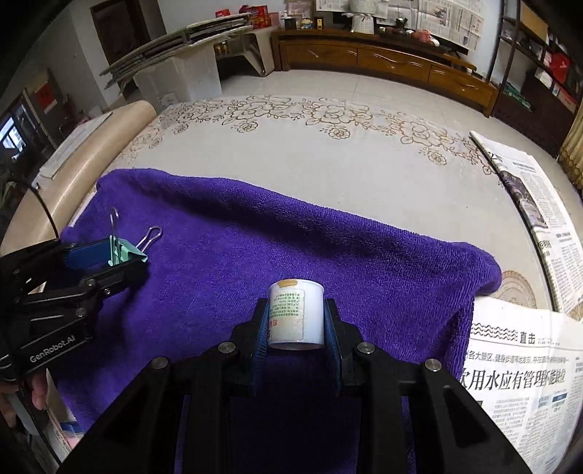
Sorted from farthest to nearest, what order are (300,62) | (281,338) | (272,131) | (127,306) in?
(300,62) → (272,131) → (127,306) → (281,338)

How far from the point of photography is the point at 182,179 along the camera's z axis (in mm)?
149

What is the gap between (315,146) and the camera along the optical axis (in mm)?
210

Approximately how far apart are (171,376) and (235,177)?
17.7 centimetres

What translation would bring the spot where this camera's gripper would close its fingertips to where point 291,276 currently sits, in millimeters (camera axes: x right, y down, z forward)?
(-4, -20, 9)

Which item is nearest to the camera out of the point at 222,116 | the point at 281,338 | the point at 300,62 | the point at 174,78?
the point at 281,338

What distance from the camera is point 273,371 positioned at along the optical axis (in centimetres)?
11.1

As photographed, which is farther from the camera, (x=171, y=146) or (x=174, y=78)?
(x=174, y=78)

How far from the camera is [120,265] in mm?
116

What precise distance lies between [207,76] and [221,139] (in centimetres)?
132.9

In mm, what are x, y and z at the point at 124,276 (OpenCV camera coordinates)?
(-114, 18, 116)

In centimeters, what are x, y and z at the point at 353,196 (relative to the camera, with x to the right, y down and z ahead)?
(4.7, -4.3, 17.5)

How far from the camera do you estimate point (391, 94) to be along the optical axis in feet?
3.676

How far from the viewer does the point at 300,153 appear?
0.675 feet

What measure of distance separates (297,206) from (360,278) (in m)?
0.055

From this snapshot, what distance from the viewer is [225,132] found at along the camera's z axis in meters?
0.241

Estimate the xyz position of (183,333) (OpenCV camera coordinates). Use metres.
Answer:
(-0.072, 0.054, 0.124)

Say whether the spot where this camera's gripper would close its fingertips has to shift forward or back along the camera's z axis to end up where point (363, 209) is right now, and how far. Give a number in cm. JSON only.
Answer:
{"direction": "forward", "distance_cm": 3.9}

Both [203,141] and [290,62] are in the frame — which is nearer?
[203,141]

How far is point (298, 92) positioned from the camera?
1168 mm

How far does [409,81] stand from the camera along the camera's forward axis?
1178 millimetres

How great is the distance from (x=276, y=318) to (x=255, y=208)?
0.068 m

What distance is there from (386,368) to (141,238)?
20.2 cm

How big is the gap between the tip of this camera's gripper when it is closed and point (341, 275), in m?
0.033

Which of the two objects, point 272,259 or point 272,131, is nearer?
point 272,259

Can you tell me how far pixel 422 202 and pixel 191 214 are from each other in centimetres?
19.2

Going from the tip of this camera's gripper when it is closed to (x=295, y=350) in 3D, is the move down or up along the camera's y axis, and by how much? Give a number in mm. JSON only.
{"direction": "down", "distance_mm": 20}
